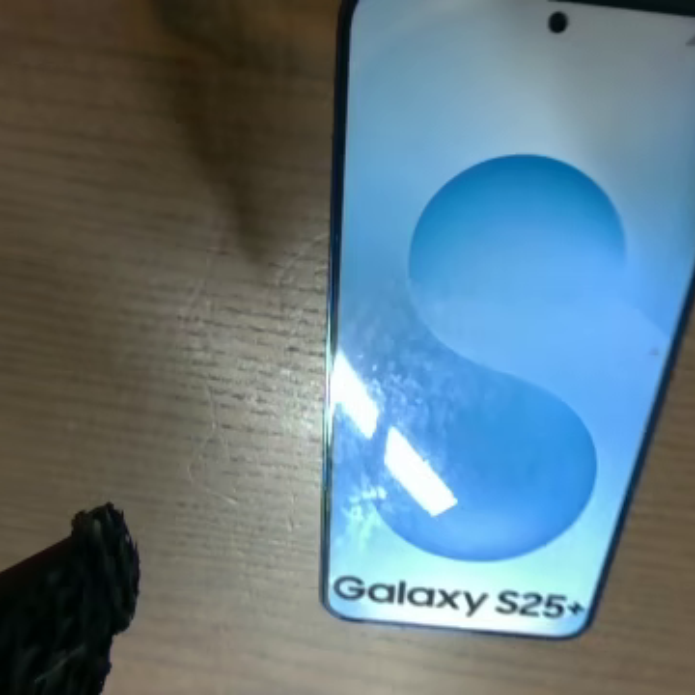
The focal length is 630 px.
Which direction and how far sideways to align the fingertips with the phone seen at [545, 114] in inches?
right by 1
How deep is the phone relative to the fingertips, in the gripper's pointing direction in inches?
2
From the camera's perspective on the wrist, up or down to point at the phone?
up
